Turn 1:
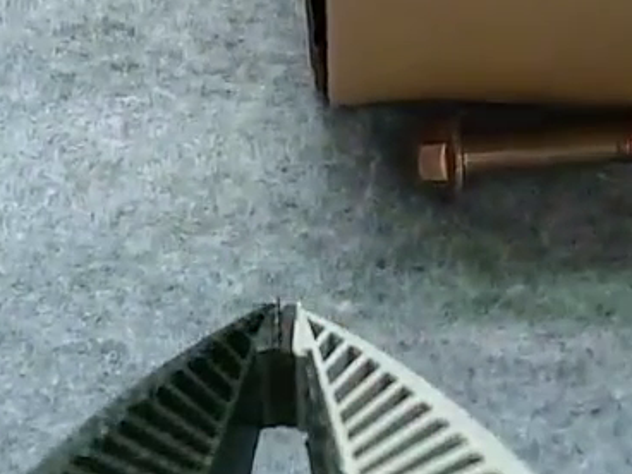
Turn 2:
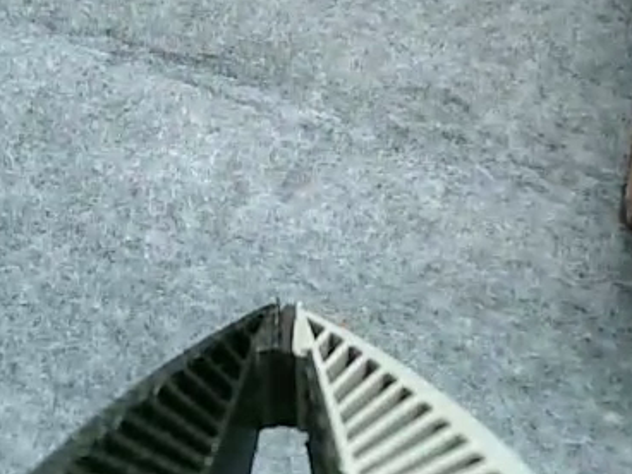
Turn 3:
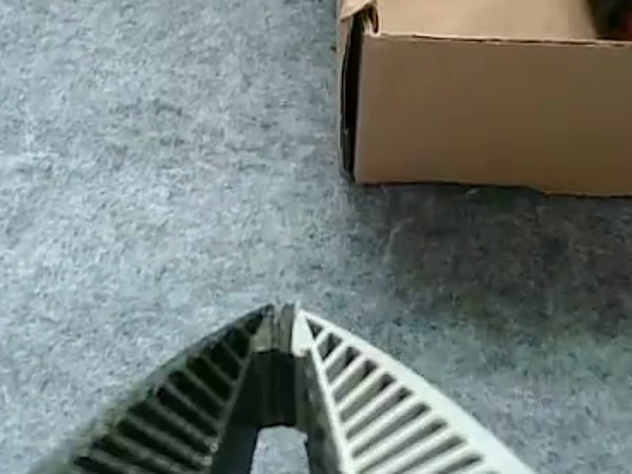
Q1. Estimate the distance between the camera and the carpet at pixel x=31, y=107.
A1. 18.6 cm

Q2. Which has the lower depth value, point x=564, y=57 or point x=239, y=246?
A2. Point x=564, y=57

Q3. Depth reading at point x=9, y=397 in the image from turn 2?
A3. 16.1 cm

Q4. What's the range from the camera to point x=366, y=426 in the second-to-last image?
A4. 9.9 cm

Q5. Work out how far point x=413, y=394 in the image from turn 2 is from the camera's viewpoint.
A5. 10.4 cm

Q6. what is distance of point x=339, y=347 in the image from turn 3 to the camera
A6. 11.2 cm

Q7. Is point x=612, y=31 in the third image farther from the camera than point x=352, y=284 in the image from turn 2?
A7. Yep

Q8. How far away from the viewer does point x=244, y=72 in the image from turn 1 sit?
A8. 16.1 cm

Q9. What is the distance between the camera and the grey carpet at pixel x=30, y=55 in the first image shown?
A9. 16.1 cm

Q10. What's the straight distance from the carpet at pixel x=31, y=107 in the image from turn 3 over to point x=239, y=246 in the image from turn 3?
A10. 6.2 cm

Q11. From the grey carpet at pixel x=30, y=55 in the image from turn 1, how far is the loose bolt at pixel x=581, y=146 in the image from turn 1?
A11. 11.4 cm

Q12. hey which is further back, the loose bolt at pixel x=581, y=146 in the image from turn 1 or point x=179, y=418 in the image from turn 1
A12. The loose bolt at pixel x=581, y=146 in the image from turn 1

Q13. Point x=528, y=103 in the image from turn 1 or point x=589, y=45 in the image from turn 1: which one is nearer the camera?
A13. Point x=589, y=45 in the image from turn 1

